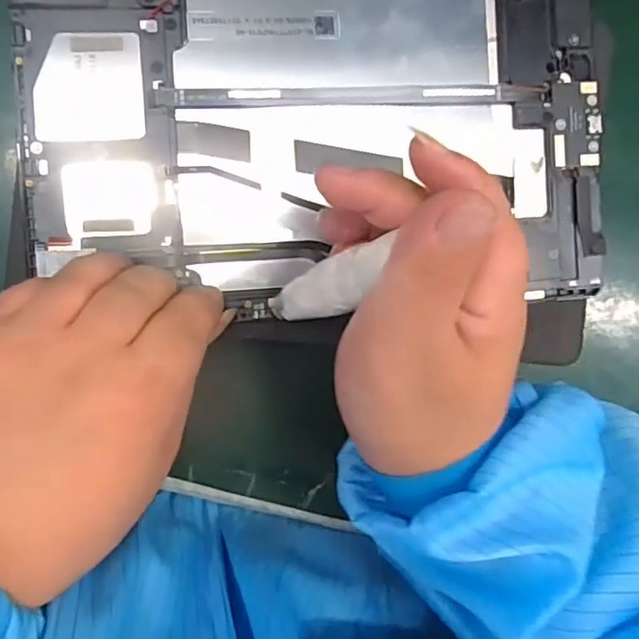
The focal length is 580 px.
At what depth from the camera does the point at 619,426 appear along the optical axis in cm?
23.6

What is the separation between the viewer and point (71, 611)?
18.7cm

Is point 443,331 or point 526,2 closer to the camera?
point 443,331

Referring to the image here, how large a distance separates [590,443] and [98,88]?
0.221m

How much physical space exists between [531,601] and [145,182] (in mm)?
197

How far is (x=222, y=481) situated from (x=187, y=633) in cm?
6.9

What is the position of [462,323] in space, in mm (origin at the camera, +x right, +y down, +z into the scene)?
(40, 1, 168)

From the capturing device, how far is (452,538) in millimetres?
190

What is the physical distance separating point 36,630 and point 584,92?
0.285 meters

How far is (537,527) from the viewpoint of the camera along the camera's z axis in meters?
0.193

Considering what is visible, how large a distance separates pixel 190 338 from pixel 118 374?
0.027 meters

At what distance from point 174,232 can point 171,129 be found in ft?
0.136

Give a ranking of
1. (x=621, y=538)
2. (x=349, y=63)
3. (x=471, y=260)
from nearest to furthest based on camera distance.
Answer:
(x=471, y=260) → (x=621, y=538) → (x=349, y=63)

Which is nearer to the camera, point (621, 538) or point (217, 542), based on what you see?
point (621, 538)

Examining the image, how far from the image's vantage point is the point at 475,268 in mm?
160

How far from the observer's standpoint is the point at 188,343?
0.629 feet

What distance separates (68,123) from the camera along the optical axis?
217 millimetres

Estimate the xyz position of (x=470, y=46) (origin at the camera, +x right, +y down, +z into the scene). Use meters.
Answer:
(0.064, -0.116, 0.244)

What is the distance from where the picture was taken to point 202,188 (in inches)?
9.10

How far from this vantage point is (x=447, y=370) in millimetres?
170

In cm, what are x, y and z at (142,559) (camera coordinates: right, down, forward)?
(-6.5, 8.8, 21.8)

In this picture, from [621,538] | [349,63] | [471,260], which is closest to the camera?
[471,260]

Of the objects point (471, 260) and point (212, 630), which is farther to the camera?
point (212, 630)
